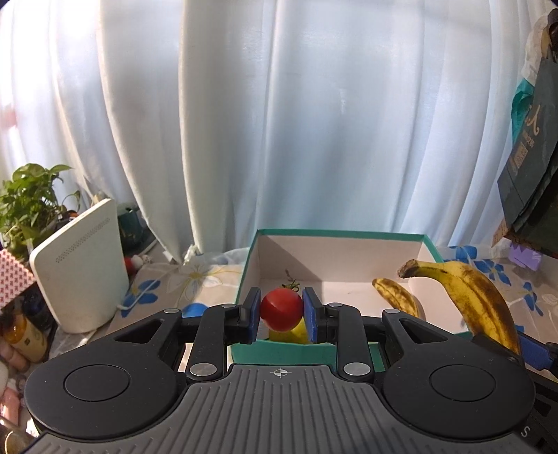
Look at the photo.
[request] How far back from the lens is the small red tomato at (x=281, y=312), in mm? No need to be exact. Format: JSON
[reply] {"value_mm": 131}
[request] At what distance from the camera does the point at (x=418, y=227) appear, in mm? No need to be exact. Format: JSON
[reply] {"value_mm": 566}
[request] Depth-wise, which is further back, the teal box at (x=331, y=233) or the point at (x=79, y=208)? Format: JSON
[reply] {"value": "point at (x=79, y=208)"}
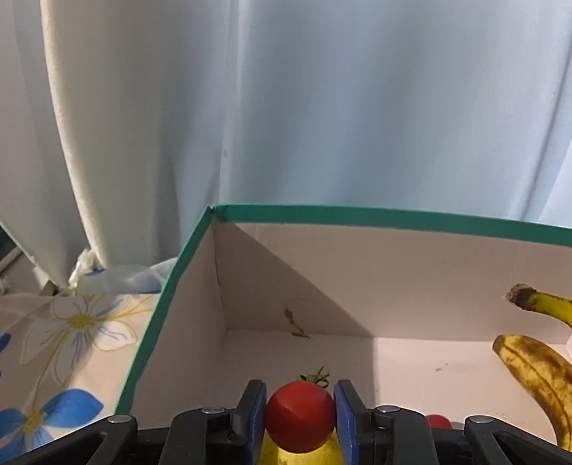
[request] How far back from the lens is the teal-rimmed cardboard box at (x=410, y=216), in mm? No need to be exact. Format: JSON
[reply] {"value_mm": 250}
[request] At what distance from the camera does the small red tomato at (x=300, y=420) appear, in mm? No need to be exact. Format: JSON
[reply] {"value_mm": 123}
[request] Depth-wise, which is further back, the point at (x=502, y=305) or the point at (x=198, y=419)? Format: JSON
[reply] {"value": "point at (x=502, y=305)"}
